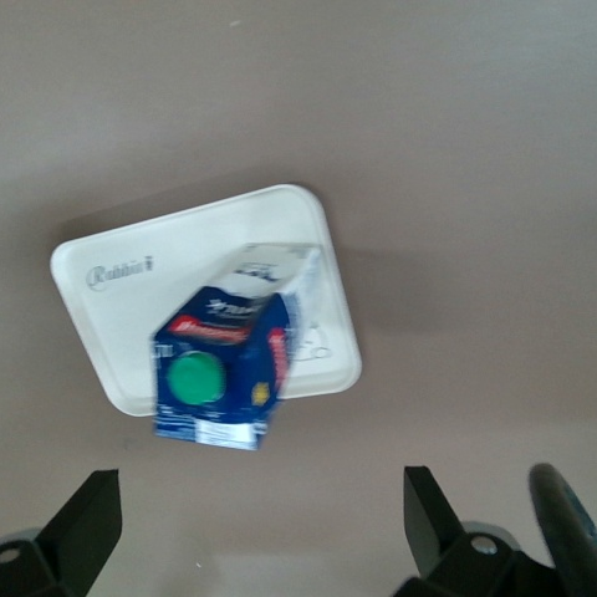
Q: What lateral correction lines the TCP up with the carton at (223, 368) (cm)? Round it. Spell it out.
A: three centimetres to the left
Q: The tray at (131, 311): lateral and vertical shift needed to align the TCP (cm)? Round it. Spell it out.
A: sixteen centimetres to the left, one centimetre up
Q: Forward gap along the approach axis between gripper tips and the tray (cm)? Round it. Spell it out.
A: thirty-seven centimetres
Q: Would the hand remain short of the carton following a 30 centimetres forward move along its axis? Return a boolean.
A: false
